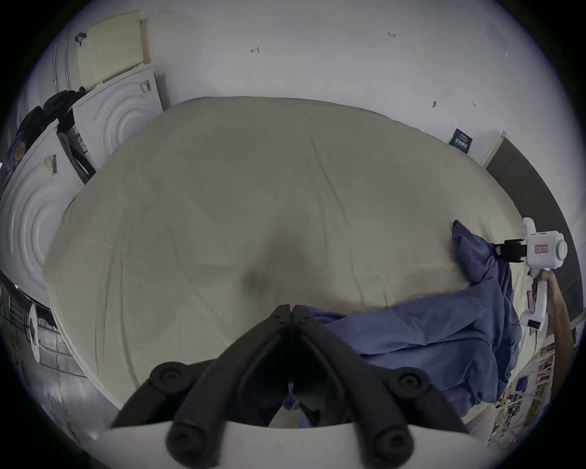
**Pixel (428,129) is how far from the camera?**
671 millimeters

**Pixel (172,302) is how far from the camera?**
175 millimeters

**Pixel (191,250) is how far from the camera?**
213 millimeters

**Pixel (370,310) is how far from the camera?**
188 millimeters

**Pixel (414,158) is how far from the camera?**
411 millimeters

